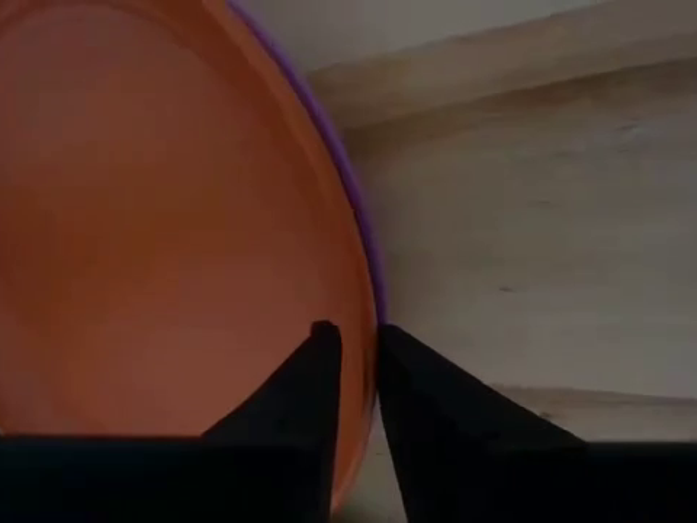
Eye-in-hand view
Which is closest to the camera between the spot at pixel (44, 257) and the spot at pixel (497, 273)?
The spot at pixel (497, 273)
Which is closest to the camera between the spot at pixel (494, 240) and the spot at pixel (394, 353)?
The spot at pixel (394, 353)
Which is closest to the camera between the spot at pixel (389, 118) and the spot at pixel (173, 263)?
The spot at pixel (389, 118)
How far does the purple plastic plate seen at (352, 189) lie from the point of view of this shot?
~4.1 in
In this picture, how far from the camera is the spot at pixel (193, 118)?
~4.6 in
